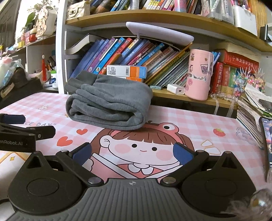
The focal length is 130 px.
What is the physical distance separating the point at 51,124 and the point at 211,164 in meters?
0.32

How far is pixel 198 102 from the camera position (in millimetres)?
401

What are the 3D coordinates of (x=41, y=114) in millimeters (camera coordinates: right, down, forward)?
(-277, 2, 321)

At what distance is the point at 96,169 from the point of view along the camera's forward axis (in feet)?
0.56

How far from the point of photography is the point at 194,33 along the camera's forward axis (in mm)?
410

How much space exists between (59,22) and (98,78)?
35.4cm

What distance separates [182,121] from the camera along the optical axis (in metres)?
0.32

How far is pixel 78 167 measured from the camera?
65 mm

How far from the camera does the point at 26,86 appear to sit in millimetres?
481

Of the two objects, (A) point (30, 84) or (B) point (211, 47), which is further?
(A) point (30, 84)

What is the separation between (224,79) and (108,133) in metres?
0.52

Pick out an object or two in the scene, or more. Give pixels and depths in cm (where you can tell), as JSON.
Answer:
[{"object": "phone", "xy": [267, 145]}, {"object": "mat", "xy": [169, 119], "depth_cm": 33.1}, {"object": "white charger", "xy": [175, 89], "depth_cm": 39.5}, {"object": "pink cylinder tin", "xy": [198, 75], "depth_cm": 33.8}]

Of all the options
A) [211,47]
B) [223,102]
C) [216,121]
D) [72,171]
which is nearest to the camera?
[72,171]

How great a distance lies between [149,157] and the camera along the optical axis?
0.20 m

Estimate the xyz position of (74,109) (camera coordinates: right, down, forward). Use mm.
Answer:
(-136, -9, 284)

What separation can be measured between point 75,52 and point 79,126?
36.6 cm

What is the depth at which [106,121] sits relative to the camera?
0.27m

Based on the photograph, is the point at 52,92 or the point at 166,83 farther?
the point at 52,92
